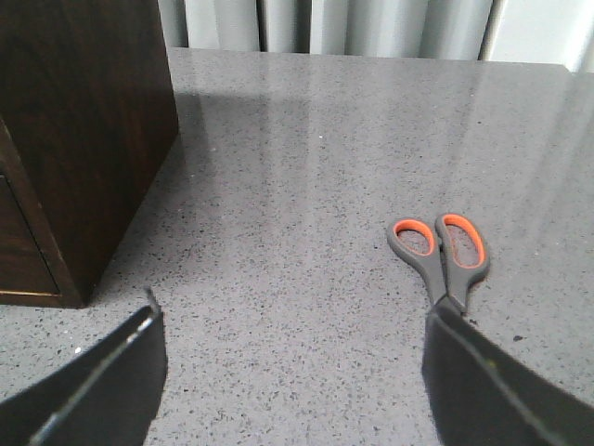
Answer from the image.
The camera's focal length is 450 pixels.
How far away does the point at [481, 281] sit from the point where this was shot?
Answer: 13.7 in
Estimate the camera's range to the point at [523, 242].
Answer: 15.0 in
Where along the depth axis is the point at [318, 268], counting from the camera?
Answer: 14.0 in
